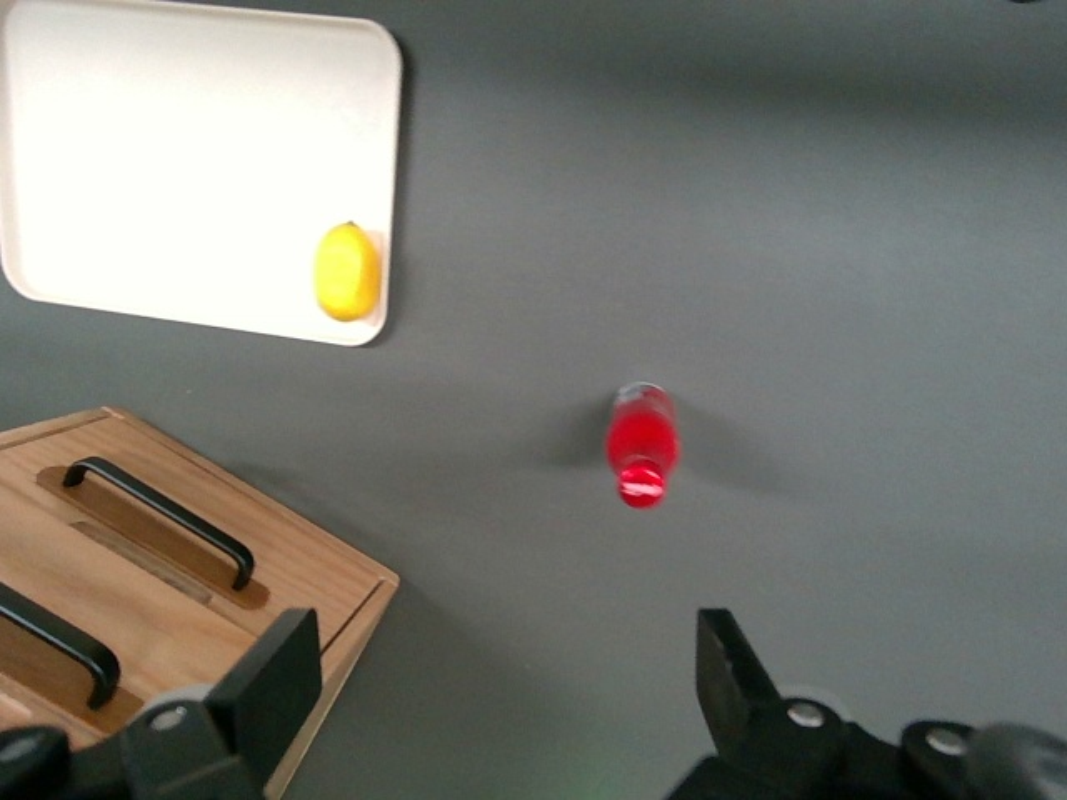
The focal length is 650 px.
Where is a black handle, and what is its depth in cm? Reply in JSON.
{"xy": [20, 609], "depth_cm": 36.0}
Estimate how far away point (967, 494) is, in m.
0.54
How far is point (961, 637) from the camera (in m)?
0.57
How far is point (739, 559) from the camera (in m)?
0.58
